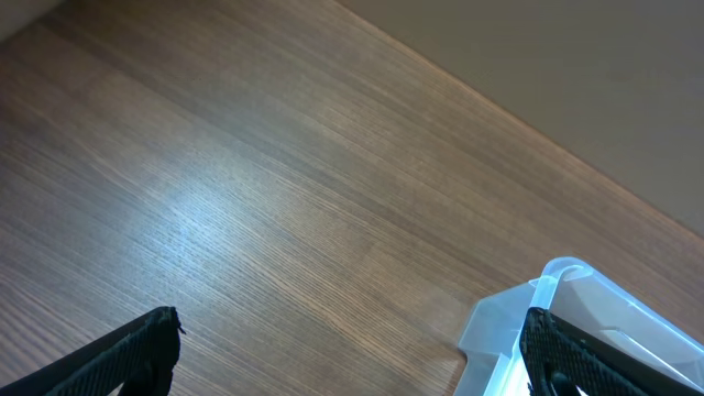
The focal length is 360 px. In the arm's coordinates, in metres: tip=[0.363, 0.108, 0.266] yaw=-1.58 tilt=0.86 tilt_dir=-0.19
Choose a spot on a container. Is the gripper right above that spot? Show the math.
Container: at (570, 290)
Going straight down, the gripper lands at: (294, 337)
Offset right in the picture ≈ 0.229 m
Offset up in the picture ≈ 0.039 m
Picture right, in the arm's axes = (cos(yaw), sin(yaw)) = (cos(-1.58), sin(-1.58)) = (-0.009, -1.000)
Picture up, in the arm's axes = (-sin(yaw), cos(yaw)) = (1.000, -0.009)
Move = offset right × picture right + offset up × picture up = 0.229 × (-0.009, -1.000) + 0.039 × (1.000, -0.009) = (0.037, -0.229) m
Target = tip + move = (0.363, 0.108) + (0.037, -0.229) = (0.400, -0.121) m
Length of the move = √(0.037² + (-0.229)²) = 0.232 m
Lined up (within 0.02 m)? 0.232 ≥ 0.02, so no
